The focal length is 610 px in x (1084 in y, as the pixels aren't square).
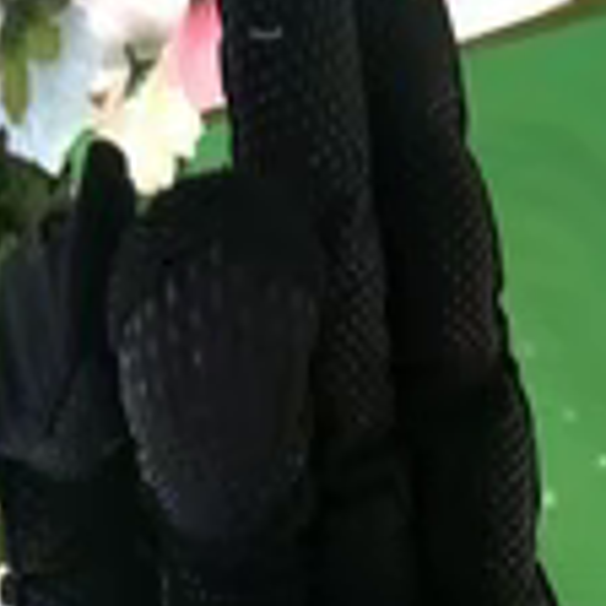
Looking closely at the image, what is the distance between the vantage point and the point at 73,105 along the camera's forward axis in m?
0.245

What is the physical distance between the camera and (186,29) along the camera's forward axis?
23.5 centimetres

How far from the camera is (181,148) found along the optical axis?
32.0 cm

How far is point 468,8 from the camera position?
37.5 centimetres
